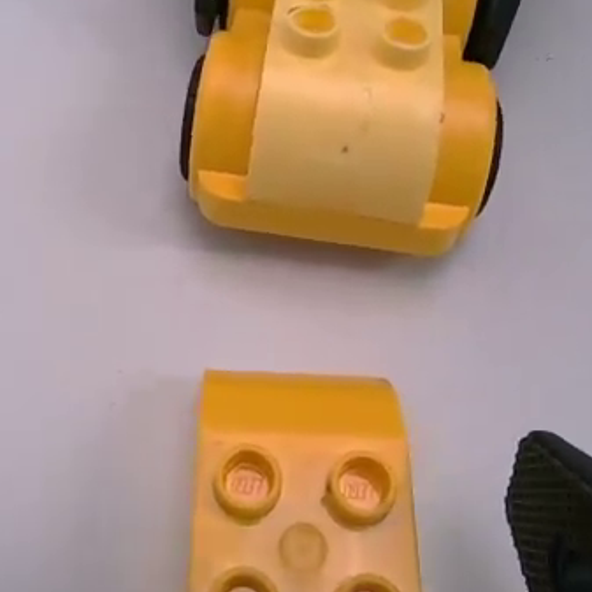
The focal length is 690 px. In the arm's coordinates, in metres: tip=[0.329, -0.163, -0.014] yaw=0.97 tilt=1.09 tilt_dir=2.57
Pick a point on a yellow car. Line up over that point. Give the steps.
Yellow car: pixel (346, 132)
Going straight down, the gripper lands at: (229, 479)
Offset right in the picture ~ 0.021 m
Offset up in the picture ~ 0.057 m
Picture right, in the arm's axes = (cos(yaw), sin(yaw)) = (cos(0.97), sin(0.97)) = (0.565, 0.825)
Picture up, in the arm's axes = (-sin(yaw), cos(yaw)) = (-0.825, 0.565)
Move = offset right * picture right + offset up * picture up = 0.021 * (0.565, 0.825) + 0.057 * (-0.825, 0.565) = (-0.035, 0.050) m
New position = tip + move = (0.329, -0.163) + (-0.035, 0.050) = (0.294, -0.113) m
Length of the move = sqrt((-0.035)**2 + 0.050**2) = 0.061 m
Lined up before the move (within 0.02 m)? 0.061 >= 0.02, so no
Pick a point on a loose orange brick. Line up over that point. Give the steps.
Loose orange brick: pixel (304, 503)
Going straight down, the gripper lands at: (229, 479)
Offset right in the picture ~ 0.010 m
Offset up in the picture ~ -0.003 m
Picture right, in the arm's axes = (cos(yaw), sin(yaw)) = (cos(0.97), sin(0.97)) = (0.565, 0.825)
Picture up, in the arm's axes = (-sin(yaw), cos(yaw)) = (-0.825, 0.565)
Move = offset right * picture right + offset up * picture up = 0.010 * (0.565, 0.825) + (-0.003) * (-0.825, 0.565) = (0.008, 0.007) m
New position = tip + move = (0.329, -0.163) + (0.008, 0.007) = (0.337, -0.156) m
Length of the move = sqrt(0.008**2 + 0.007**2) = 0.011 m
Lined up before the move (within 0.02 m)? 0.011 < 0.02, so yes
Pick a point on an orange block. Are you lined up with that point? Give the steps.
Orange block: pixel (304, 548)
Going straight down, the gripper lands at: (229, 479)
Offset right in the picture ~ 0.011 m
Offset up in the picture ~ -0.008 m
Picture right, in the arm's axes = (cos(yaw), sin(yaw)) = (cos(0.97), sin(0.97)) = (0.565, 0.825)
Picture up, in the arm's axes = (-sin(yaw), cos(yaw)) = (-0.825, 0.565)
Move = offset right * picture right + offset up * picture up = 0.011 * (0.565, 0.825) + (-0.008) * (-0.825, 0.565) = (0.013, 0.005) m
New position = tip + move = (0.329, -0.163) + (0.013, 0.005) = (0.342, -0.158) m
Length of the move = sqrt(0.013**2 + 0.005**2) = 0.014 m
Lined up (within 0.02 m)? 0.014 < 0.02, so yes
